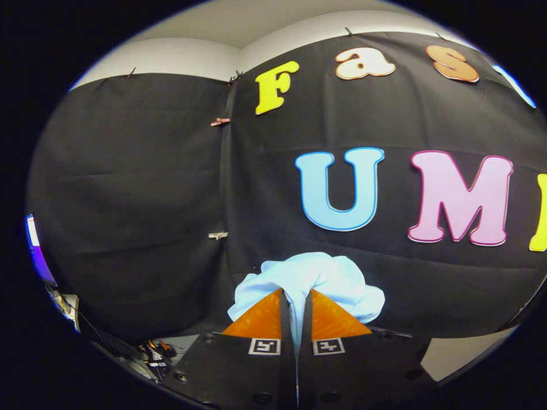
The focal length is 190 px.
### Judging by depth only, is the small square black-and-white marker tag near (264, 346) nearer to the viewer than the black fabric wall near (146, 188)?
Yep.

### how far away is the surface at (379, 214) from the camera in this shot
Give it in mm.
The camera is 509 millimeters from the surface at (379, 214).

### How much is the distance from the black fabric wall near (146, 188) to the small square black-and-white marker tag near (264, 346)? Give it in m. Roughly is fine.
0.89 meters or so.

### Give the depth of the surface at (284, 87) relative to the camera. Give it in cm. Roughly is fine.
About 70 centimeters from the camera.

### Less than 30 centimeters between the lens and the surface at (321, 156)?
Nope.

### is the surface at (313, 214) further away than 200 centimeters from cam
Nope.

